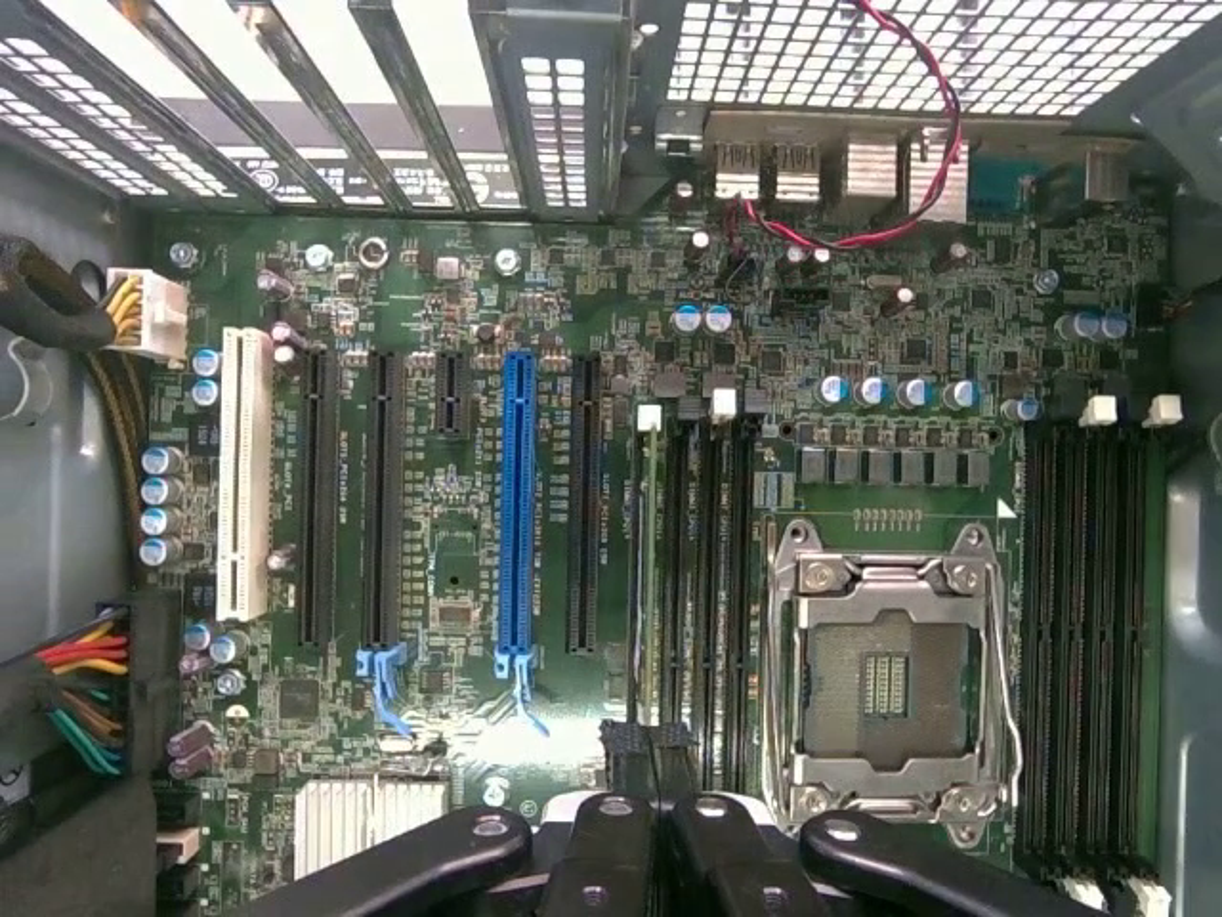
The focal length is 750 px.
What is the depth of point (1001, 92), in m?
0.19
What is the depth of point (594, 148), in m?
0.18
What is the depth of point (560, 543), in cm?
23.5
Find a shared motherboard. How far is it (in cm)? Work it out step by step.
Location: (506, 488)
Endpoints: (151, 565), (1140, 553)
Size in pixels = √((1140 − 151)² + (565 − 553)²) = 989 px
True size ≈ 30.9 cm
Depth = focal length × true size / size in pixels = 750 × 30.9 / 989 = 23.4 cm
